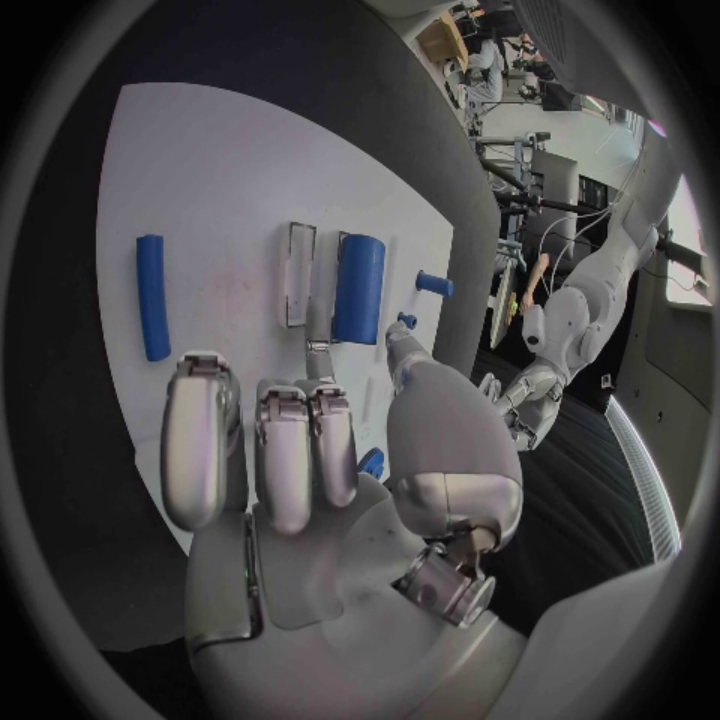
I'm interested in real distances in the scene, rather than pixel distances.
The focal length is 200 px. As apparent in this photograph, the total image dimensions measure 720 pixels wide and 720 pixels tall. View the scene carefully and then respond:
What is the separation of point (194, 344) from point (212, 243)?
1.92 inches

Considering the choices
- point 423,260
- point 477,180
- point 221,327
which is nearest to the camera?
point 221,327

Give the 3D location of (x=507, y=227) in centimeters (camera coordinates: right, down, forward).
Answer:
(96.7, -67.4, 95.7)

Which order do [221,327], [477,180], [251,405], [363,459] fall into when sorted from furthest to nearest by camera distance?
[477,180] > [363,459] > [251,405] > [221,327]

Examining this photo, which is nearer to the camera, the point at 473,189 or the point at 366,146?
the point at 366,146

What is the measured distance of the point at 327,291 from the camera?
0.470 feet

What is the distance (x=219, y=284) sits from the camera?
3.97 inches

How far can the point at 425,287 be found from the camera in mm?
220

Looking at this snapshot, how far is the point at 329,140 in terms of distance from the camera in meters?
0.11

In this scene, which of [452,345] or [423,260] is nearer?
[423,260]

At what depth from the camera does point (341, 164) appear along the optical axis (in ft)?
0.42

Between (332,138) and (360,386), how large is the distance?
0.19 metres

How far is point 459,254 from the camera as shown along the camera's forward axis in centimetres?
32.3

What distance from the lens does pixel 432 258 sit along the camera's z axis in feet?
0.81

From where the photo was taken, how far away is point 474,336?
0.55 m

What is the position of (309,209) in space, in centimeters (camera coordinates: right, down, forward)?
(-3.2, -8.5, 12.5)

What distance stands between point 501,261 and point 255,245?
182.3cm

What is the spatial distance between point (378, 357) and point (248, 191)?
0.18 m

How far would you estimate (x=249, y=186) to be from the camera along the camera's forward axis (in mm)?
94

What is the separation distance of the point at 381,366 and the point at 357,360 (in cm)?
4.2

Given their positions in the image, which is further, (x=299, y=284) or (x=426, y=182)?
(x=426, y=182)

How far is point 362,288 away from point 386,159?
122 millimetres

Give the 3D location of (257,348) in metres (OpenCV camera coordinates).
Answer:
(-0.068, -0.006, 0.130)
